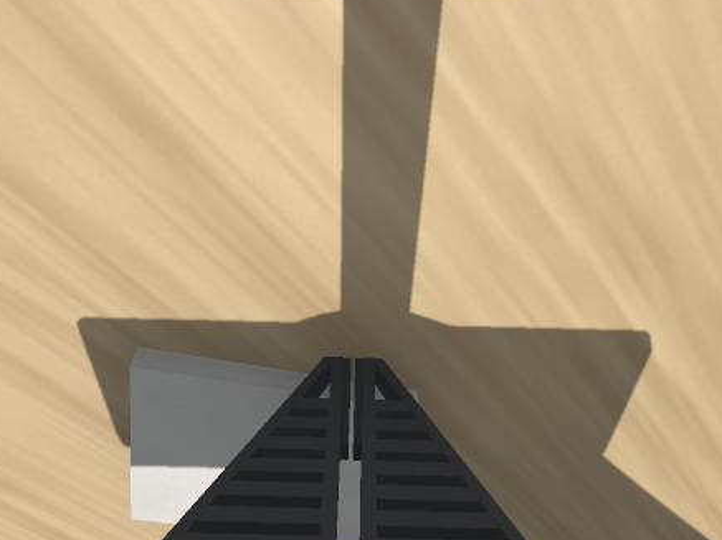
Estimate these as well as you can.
the tile from gripper fingertips	39 millimetres
